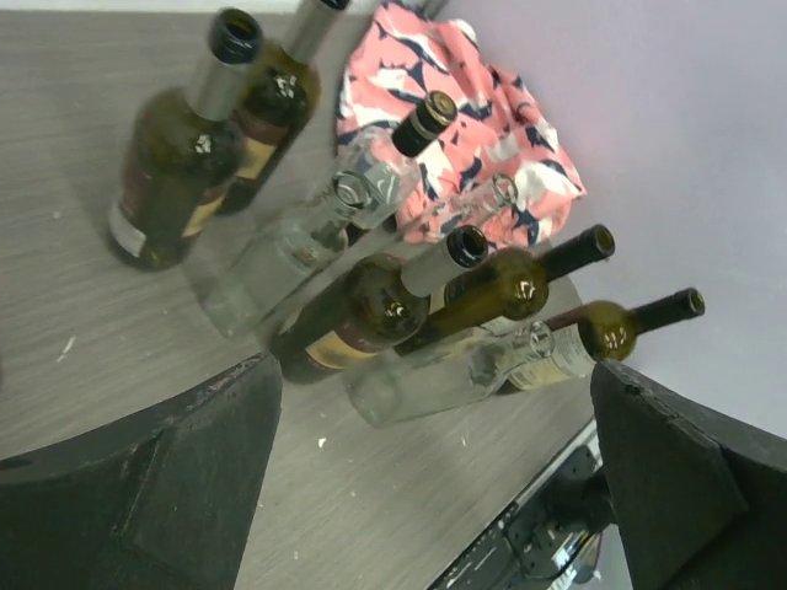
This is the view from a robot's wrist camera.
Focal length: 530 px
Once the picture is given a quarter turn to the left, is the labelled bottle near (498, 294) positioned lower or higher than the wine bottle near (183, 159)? Higher.
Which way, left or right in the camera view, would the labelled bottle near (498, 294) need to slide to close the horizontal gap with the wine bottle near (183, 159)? Left.
